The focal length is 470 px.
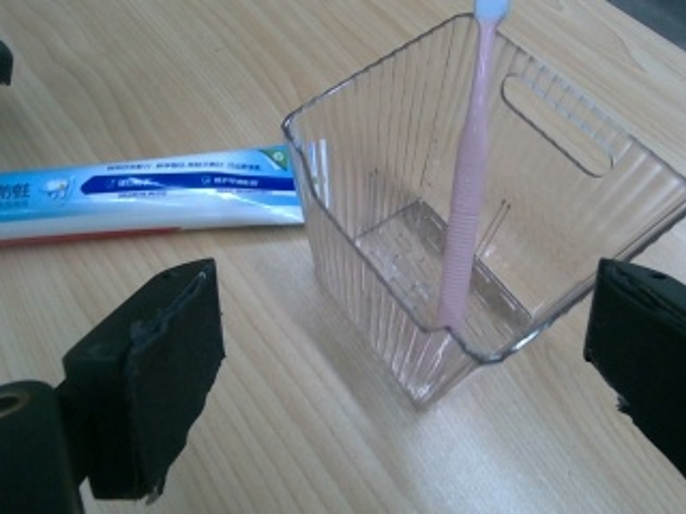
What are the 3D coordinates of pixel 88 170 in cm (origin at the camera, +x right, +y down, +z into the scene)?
(-13.3, -4.5, 24.9)

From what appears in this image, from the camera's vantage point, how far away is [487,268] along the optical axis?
0.827 feet

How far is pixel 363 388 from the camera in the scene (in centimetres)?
22.5

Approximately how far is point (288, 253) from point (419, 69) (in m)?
0.12

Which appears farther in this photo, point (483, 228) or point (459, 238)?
point (483, 228)

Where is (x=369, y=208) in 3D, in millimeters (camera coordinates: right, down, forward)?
(15, -26, 248)

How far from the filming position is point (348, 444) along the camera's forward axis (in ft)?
0.70

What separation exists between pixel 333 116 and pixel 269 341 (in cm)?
11.7

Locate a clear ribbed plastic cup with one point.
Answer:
(414,279)

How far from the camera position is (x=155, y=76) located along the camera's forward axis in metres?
0.33

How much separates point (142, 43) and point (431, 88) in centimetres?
24.7

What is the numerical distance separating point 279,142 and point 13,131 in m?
0.17

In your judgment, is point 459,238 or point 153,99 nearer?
point 459,238

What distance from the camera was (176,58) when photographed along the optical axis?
33.6 centimetres

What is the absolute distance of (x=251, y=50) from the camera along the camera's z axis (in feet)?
1.12

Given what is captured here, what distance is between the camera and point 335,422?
218mm

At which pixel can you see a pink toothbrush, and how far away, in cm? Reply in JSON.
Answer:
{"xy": [466, 202], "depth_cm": 19.2}

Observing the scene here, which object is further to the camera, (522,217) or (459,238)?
(522,217)

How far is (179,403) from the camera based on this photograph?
0.08 m
